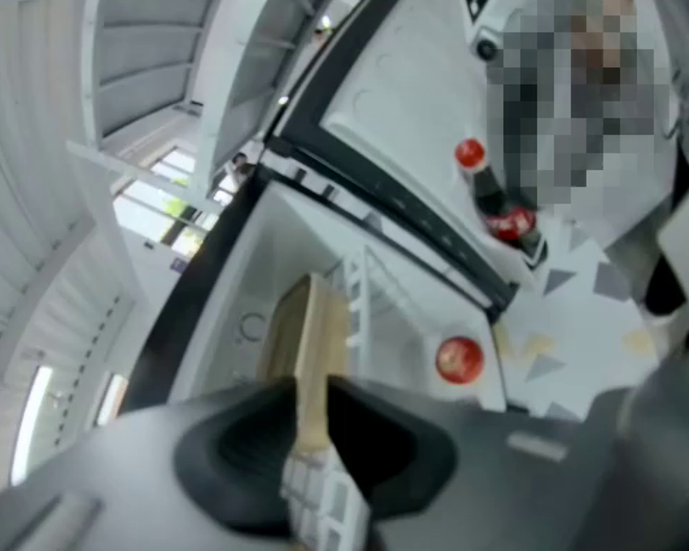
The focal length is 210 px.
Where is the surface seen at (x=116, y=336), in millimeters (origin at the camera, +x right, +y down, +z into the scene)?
(-3290, 941, 1988)

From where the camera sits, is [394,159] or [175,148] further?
[175,148]

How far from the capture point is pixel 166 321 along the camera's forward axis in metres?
0.08

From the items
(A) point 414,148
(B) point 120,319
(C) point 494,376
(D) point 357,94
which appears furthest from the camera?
(B) point 120,319

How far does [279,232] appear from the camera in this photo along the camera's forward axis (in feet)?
0.74

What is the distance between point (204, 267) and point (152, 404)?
8.0 centimetres

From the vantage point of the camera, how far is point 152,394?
0.217ft

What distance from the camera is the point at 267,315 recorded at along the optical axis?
0.33 metres

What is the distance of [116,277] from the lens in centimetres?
193.4

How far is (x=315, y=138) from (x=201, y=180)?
498mm

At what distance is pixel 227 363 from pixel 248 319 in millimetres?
76

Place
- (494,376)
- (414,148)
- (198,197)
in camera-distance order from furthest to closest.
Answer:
1. (198,197)
2. (494,376)
3. (414,148)

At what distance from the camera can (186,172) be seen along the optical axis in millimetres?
3326

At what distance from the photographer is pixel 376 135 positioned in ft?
0.61

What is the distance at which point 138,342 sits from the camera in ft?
7.15

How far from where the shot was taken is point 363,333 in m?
0.17

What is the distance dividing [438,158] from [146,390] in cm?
31.1

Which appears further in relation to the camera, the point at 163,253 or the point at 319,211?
the point at 163,253

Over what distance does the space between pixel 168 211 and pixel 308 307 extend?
4.67m

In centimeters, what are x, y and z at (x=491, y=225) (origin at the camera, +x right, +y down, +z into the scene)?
(18.6, -6.1, 24.5)

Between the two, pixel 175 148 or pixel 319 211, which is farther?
pixel 175 148

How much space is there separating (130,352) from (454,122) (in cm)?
389.1

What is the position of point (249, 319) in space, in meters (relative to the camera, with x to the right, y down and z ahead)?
(-0.149, 0.072, 0.311)
